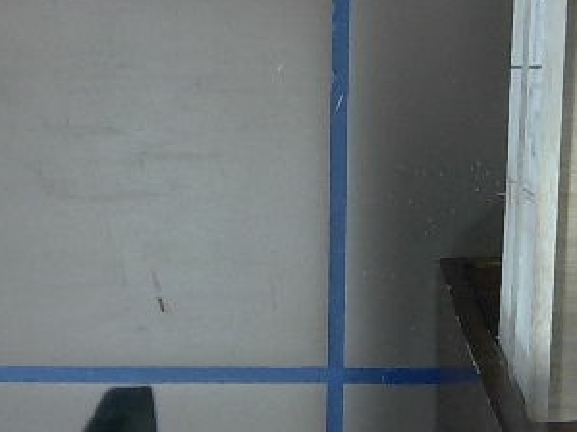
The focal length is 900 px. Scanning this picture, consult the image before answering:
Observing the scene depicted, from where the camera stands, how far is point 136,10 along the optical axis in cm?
49.1

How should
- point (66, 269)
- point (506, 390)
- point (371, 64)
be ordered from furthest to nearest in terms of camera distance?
point (66, 269), point (371, 64), point (506, 390)

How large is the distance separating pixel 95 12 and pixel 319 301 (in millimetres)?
204

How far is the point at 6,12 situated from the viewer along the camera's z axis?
1.625ft

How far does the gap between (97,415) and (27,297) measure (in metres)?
0.417

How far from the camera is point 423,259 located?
51.7cm

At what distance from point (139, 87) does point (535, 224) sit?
0.239m

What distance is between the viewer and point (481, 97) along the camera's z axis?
491 millimetres

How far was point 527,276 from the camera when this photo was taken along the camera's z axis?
0.376 meters

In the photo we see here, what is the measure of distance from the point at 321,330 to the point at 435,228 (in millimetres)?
90

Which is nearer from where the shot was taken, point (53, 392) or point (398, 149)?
point (398, 149)

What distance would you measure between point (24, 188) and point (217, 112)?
0.117m

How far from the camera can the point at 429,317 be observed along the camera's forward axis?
525 mm

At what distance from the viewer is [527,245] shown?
376 millimetres

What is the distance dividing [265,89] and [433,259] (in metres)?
0.136

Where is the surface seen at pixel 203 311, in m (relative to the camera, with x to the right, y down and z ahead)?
(-0.049, 0.055, 0.532)

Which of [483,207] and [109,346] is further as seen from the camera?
[109,346]

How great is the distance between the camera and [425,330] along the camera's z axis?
527mm

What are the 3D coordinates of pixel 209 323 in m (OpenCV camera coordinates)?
(-0.045, 0.062, 0.534)

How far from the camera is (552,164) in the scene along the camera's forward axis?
359 millimetres

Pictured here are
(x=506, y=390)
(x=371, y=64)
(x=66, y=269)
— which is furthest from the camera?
(x=66, y=269)

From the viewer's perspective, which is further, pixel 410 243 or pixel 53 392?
pixel 53 392

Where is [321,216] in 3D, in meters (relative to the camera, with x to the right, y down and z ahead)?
(0.019, 0.000, 0.514)
